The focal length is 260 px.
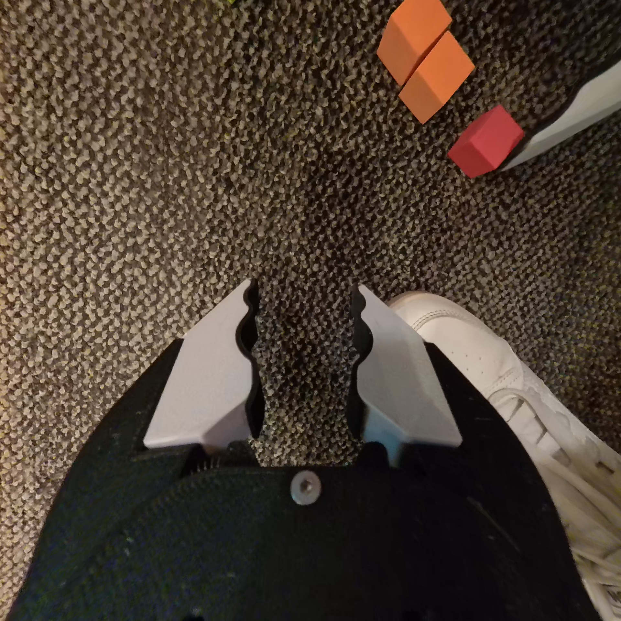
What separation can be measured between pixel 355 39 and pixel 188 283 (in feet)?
0.621

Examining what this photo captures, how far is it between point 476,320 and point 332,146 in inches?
5.96

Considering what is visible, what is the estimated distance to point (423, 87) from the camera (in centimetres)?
15.4

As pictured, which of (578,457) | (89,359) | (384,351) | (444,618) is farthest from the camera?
(89,359)

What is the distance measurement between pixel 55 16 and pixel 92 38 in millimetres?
20

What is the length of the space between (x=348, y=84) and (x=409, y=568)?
0.225 meters

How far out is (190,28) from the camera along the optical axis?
0.153 m

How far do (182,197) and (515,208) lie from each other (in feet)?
0.784

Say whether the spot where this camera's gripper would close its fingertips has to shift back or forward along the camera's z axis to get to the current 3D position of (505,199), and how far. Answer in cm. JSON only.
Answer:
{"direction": "forward", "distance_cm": 4.1}

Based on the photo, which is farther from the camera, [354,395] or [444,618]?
[354,395]

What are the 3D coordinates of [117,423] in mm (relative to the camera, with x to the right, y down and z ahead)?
(-48, 28, 65)

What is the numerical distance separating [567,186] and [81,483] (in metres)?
0.308

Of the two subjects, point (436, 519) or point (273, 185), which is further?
point (273, 185)

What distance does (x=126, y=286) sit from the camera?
178 millimetres

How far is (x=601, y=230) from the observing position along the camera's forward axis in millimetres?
206

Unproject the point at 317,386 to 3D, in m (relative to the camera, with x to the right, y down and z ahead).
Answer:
(0.006, 0.061, 0.209)

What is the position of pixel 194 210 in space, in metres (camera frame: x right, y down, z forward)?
(-0.077, -0.066, 0.174)

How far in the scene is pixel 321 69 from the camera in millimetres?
164

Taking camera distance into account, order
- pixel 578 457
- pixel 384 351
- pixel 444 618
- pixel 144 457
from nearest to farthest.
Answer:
pixel 444 618 < pixel 144 457 < pixel 384 351 < pixel 578 457

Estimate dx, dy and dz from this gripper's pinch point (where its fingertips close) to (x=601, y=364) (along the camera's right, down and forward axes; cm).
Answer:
(25.9, 6.3, 7.9)

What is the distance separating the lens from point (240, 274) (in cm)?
18.5

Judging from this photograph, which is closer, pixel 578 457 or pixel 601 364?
pixel 578 457

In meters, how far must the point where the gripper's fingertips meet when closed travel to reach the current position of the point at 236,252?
0.065

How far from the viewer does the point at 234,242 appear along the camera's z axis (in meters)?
0.180

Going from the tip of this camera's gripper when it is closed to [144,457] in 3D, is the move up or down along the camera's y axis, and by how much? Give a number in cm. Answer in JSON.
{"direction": "down", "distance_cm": 4.7}

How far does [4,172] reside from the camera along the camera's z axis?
0.517ft

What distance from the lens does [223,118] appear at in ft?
0.539
